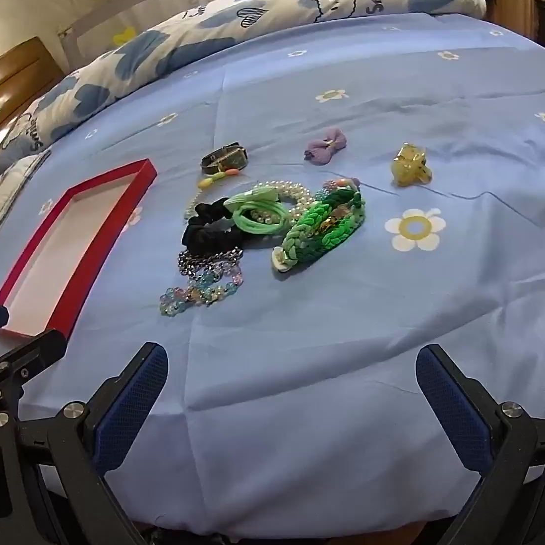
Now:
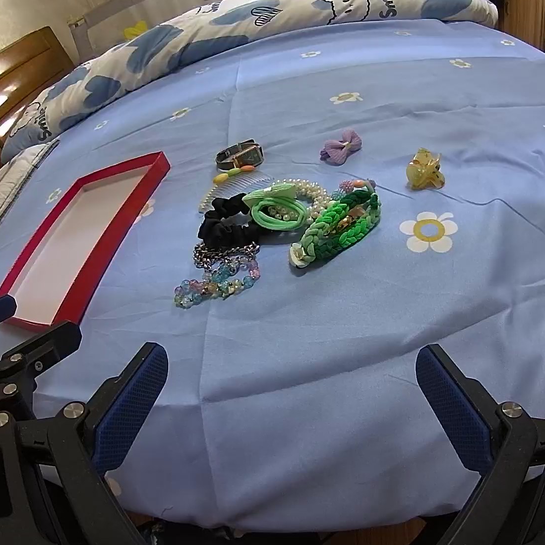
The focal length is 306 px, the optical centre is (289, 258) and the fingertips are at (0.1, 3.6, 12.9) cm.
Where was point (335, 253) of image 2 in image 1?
[318, 255]
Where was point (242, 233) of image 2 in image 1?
[225, 238]
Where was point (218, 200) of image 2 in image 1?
[201, 205]
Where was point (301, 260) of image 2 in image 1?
[283, 264]
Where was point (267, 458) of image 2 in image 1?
[254, 466]
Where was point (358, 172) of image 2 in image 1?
[343, 170]
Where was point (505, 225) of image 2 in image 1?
[495, 219]
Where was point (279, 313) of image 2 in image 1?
[262, 319]
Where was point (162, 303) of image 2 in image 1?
[149, 312]
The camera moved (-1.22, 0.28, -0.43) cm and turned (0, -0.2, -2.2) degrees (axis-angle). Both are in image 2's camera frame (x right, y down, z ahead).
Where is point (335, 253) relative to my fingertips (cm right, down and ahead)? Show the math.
Match in image 1: (318, 255)
Lens distortion: small
Without the rotation = (318, 255) rotated by (0, 0.2, 2.2) degrees = (319, 256)
Shift in x = 319 - 335 = -16 px
Pixels from centre = 319 - 289 = 30 px
Depth = (focal length * move right - pixels from centre * move ahead) / shift = (306 * (-1.22) - 30 * (-0.43)) / (-16) = (-373.32 - (-12.9)) / (-16) = -360.42 / (-16) = 22.5 cm
Right of the camera = (x - centre x) * depth / focal length = (335 - 289) * 22.5 / 306 = 3.4 cm
Down from the camera = (y - centre y) * depth / focal length = (253 - 258) * 22.5 / 306 = -0.4 cm
From the fingertips = (right, down, depth) - fingertips = (3.4, -0.4, 22.5) - (0.1, 3.6, 12.9) = (3.3, -4.0, 9.6) cm
Would closing now pinch that exact spot? no
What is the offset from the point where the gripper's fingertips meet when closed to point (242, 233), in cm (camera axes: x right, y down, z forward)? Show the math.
Match in image 1: (225, 238)
Lens distortion: small
Without the rotation = (225, 238) rotated by (0, 0.2, 2.2) degrees = (227, 236)
Shift in x = 227 - 242 = -15 px
Pixels from centre = 227 - 289 = -62 px
Depth = (focal length * move right - pixels from centre * move ahead) / shift = (306 * (-1.22) - (-62) * (-0.43)) / (-15) = (-373.32 - 26.66) / (-15) = -399.98 / (-15) = 26.7 cm
Right of the camera = (x - centre x) * depth / focal length = (242 - 289) * 26.7 / 306 = -4.1 cm
Down from the camera = (y - centre y) * depth / focal length = (233 - 258) * 26.7 / 306 = -2.2 cm
From the fingertips = (right, down, depth) - fingertips = (-4.1, -2.2, 26.7) - (0.1, 3.6, 12.9) = (-4.2, -5.8, 13.8) cm
Would closing now pinch that exact spot? no
